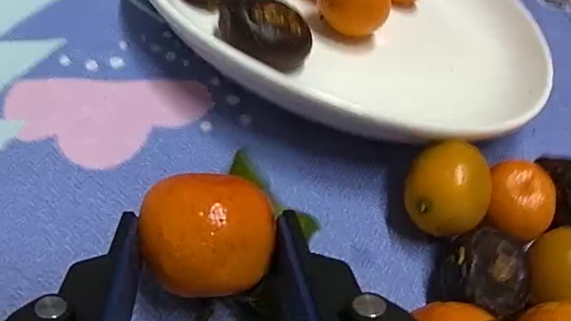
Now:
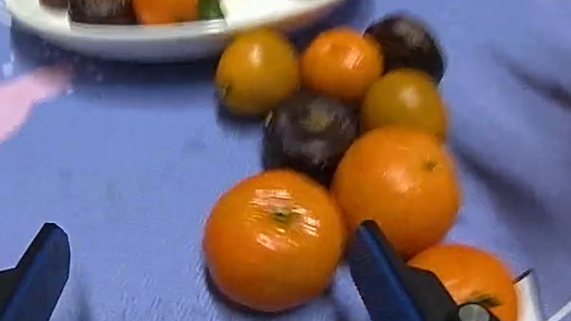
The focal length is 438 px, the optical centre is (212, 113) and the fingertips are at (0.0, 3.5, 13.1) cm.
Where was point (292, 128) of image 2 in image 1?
[484, 275]
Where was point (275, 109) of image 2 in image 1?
[463, 242]
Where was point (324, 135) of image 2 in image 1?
[505, 288]
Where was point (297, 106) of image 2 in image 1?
[488, 247]
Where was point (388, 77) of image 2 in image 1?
[560, 230]
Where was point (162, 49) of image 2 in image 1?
[334, 116]
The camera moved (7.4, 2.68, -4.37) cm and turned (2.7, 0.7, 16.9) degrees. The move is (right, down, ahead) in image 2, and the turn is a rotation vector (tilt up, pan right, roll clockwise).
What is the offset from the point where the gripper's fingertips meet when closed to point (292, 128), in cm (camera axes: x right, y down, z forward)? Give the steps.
Same point in image 1: (484, 275)
Lens distortion: too large to triangulate
Estimated depth ≈ 16.5 cm
Right of the camera = (x − centre x) × depth ÷ focal length = (292 − 212) × 16.5 ÷ 438 = 3.0 cm
Down from the camera = (y − centre y) × depth ÷ focal length = (128 − 113) × 16.5 ÷ 438 = 0.6 cm
Offset = (right, down, depth) − fingertips = (3.0, 0.6, 16.5) − (0.0, 3.5, 13.1) = (3.0, -2.9, 3.4) cm
Between the fingers? no
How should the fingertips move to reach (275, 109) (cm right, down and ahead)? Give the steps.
Same point in image 1: (463, 242)
Lens distortion: too large to triangulate
Estimated depth ≈ 17.4 cm
Right of the camera = (x − centre x) × depth ÷ focal length = (275 − 212) × 17.4 ÷ 438 = 2.5 cm
Down from the camera = (y − centre y) × depth ÷ focal length = (109 − 113) × 17.4 ÷ 438 = -0.2 cm
Offset = (right, down, depth) − fingertips = (2.5, -0.2, 17.4) − (0.0, 3.5, 13.1) = (2.5, -3.7, 4.3) cm
Between the fingers? no
